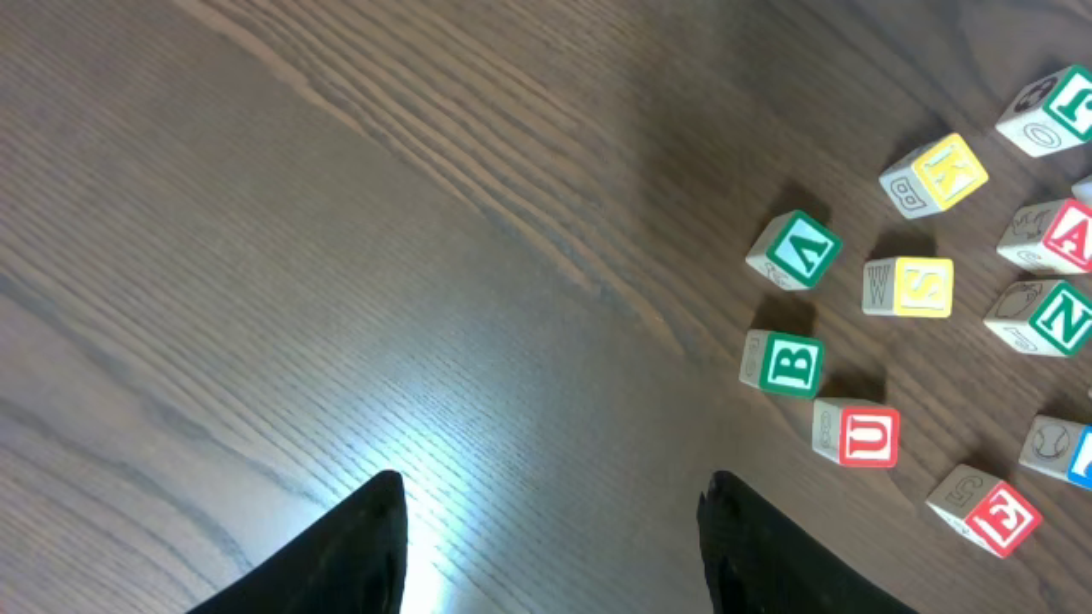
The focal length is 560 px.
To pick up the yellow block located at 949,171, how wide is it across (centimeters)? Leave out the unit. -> 2.9
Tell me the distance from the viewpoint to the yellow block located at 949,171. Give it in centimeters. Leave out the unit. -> 28.1
